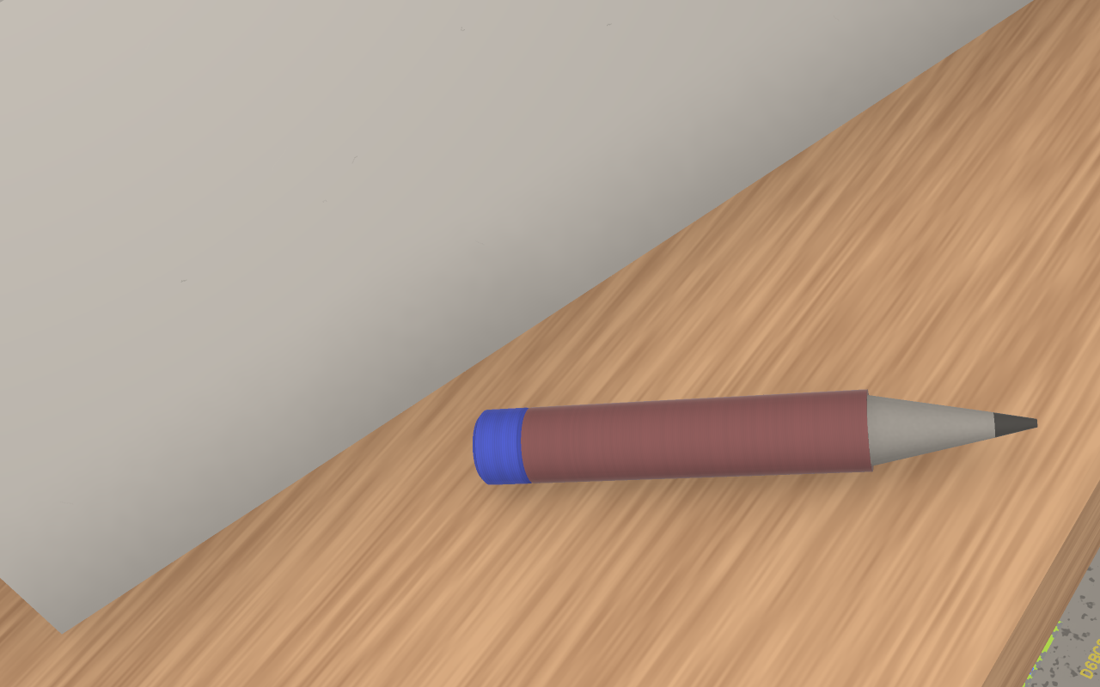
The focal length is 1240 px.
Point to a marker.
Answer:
(722, 436)

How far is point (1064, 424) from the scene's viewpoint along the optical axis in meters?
0.229

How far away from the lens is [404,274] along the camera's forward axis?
0.841 ft

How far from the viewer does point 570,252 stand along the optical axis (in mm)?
277

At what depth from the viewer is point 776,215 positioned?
11.30 inches

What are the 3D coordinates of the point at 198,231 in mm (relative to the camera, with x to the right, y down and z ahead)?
(-64, -20, 226)

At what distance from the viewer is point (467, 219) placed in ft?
0.844

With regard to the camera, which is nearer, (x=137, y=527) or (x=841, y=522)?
(x=841, y=522)

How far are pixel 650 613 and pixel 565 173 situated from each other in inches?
3.74

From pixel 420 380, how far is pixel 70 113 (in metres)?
0.099

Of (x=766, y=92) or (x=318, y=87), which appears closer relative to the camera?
(x=318, y=87)

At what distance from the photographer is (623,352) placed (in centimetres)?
27.1

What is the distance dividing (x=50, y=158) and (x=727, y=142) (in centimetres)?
14.8

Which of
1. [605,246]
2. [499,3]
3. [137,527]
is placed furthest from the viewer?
[605,246]

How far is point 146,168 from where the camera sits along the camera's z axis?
0.704 feet

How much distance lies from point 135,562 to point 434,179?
10.2 cm

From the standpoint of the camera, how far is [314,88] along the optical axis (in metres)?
0.223

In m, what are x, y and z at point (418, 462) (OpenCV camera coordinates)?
(-0.028, 0.025, 0.265)
